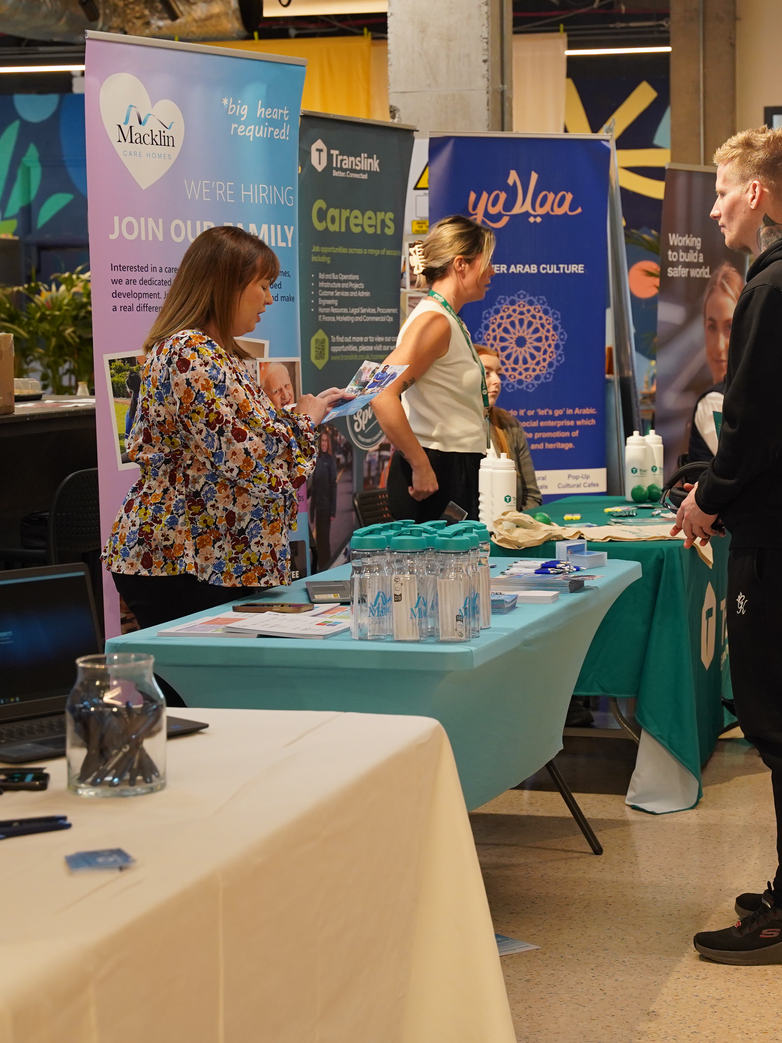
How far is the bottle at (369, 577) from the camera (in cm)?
509.2
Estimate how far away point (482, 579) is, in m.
5.011
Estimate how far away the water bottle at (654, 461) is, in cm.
907.9
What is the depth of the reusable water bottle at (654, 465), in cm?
907.9
